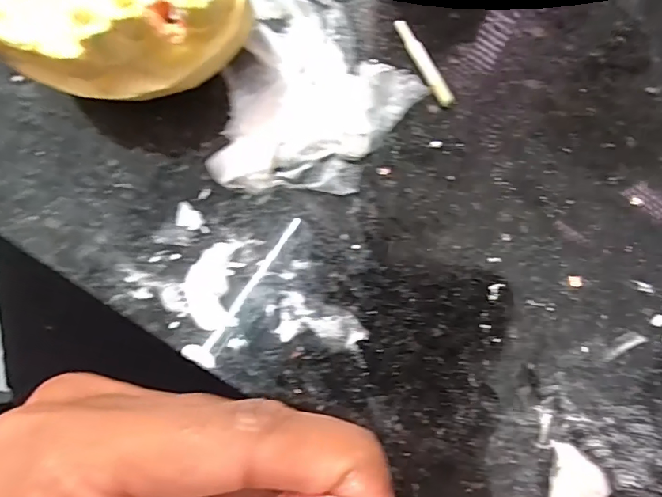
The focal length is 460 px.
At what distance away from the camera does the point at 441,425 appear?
109mm

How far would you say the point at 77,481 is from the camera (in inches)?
3.56

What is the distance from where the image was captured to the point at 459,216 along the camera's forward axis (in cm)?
11.6

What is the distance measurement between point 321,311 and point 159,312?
0.127 feet

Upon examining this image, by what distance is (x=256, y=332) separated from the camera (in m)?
0.115

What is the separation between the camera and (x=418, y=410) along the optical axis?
11.0 centimetres

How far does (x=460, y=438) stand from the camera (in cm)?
10.9

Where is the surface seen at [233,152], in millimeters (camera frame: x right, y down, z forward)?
(-23, -24, 118)

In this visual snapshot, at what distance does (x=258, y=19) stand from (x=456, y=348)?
0.098 meters

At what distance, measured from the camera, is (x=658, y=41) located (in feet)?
0.393

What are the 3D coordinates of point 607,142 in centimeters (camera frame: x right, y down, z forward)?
(7.4, -2.8, 11.6)

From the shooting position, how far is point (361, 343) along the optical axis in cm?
11.3

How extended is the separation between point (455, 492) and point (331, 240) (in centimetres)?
6.8

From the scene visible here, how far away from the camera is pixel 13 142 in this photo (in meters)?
0.123

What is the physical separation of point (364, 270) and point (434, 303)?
2.0 centimetres

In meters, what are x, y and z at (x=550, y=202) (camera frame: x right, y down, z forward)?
(0.058, -0.012, 0.116)

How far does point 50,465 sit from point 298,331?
5.3 centimetres
